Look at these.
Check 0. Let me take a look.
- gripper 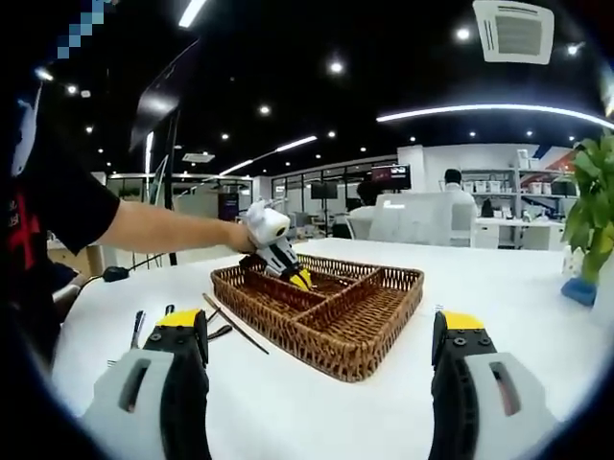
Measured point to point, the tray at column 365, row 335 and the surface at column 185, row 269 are 0.565 m apart.
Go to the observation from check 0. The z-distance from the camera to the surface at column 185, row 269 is 0.530 m.
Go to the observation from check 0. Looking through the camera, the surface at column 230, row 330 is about 0.256 m away.
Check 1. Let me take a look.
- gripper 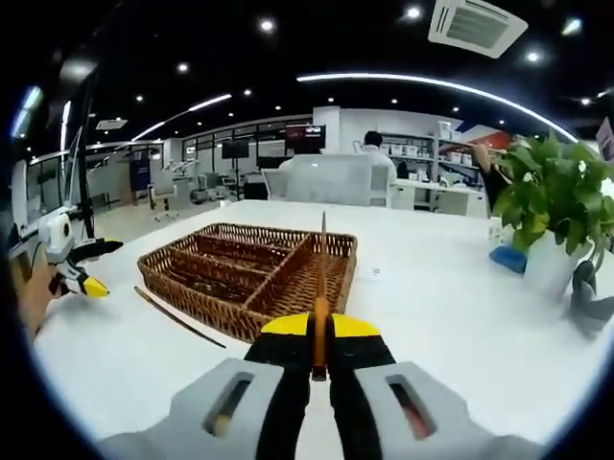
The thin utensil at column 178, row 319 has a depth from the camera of 0.208 m.
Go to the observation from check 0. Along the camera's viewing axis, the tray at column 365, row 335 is 0.233 m out.
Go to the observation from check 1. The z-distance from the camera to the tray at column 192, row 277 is 0.300 m.
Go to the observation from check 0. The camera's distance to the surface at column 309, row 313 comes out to 0.233 m.
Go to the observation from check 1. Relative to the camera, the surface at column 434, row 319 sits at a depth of 0.225 m.
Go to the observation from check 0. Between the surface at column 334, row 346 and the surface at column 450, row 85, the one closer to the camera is the surface at column 334, row 346.
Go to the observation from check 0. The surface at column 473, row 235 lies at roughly 1.660 m from the camera.
